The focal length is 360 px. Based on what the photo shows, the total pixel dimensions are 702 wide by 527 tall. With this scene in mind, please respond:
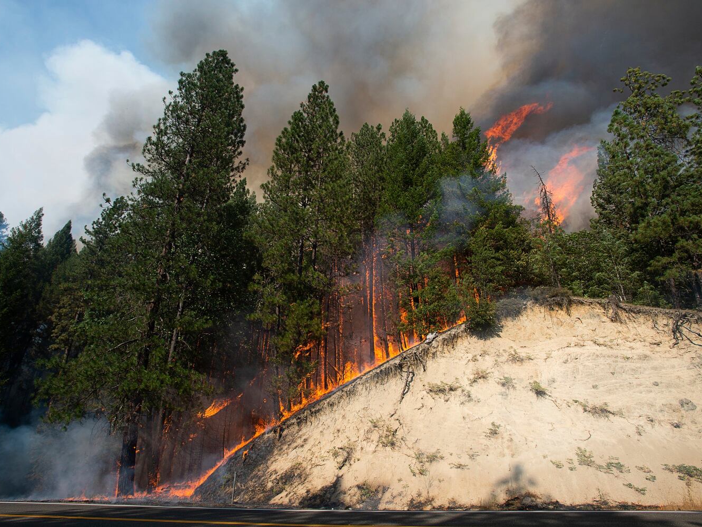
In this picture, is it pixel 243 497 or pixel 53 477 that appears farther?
pixel 53 477

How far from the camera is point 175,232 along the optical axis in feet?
59.8

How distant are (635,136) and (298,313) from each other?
2059cm

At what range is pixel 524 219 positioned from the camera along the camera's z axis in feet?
77.4

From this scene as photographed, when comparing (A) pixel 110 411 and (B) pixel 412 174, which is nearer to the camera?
(A) pixel 110 411

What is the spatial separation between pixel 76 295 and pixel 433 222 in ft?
91.1

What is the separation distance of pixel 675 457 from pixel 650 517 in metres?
5.37

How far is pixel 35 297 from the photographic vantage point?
31.7m

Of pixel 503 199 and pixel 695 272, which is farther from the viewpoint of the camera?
pixel 503 199

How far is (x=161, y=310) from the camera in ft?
57.1

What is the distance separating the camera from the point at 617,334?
15.9 m

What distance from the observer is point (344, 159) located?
22.9 meters

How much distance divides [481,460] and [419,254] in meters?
11.5

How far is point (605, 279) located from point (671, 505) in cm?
1298

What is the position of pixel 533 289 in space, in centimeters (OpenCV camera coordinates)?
(921, 132, 1842)

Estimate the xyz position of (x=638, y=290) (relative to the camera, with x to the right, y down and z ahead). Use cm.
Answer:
(1502, 142, 1928)

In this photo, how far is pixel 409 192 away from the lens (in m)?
22.7

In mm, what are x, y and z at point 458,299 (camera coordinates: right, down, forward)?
(5467, 1806, 18348)

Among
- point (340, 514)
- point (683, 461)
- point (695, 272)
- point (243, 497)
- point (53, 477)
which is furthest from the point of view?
point (53, 477)

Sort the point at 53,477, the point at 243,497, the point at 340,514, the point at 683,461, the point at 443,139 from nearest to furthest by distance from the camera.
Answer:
the point at 340,514, the point at 683,461, the point at 243,497, the point at 53,477, the point at 443,139

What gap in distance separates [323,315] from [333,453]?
7609mm

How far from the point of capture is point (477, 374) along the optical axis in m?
16.0

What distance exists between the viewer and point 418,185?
2326 centimetres
